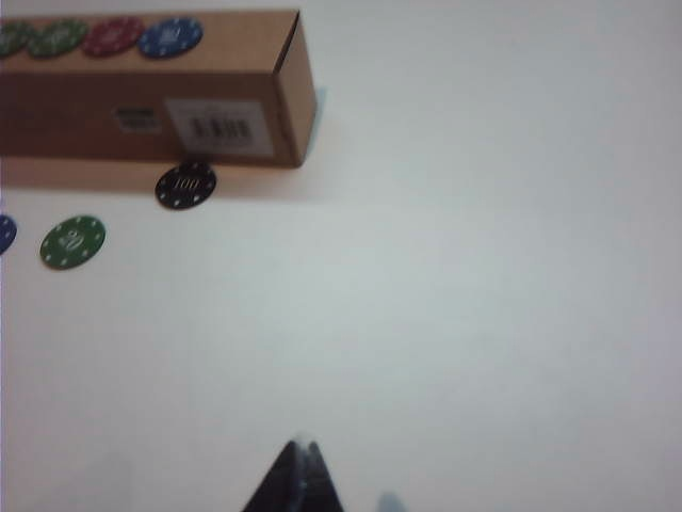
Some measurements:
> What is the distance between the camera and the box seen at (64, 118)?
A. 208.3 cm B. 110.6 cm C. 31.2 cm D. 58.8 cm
C
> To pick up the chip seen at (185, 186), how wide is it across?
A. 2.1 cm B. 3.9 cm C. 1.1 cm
B
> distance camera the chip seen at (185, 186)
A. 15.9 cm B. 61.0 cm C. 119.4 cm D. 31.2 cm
D
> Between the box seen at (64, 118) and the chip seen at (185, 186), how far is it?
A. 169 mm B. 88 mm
B
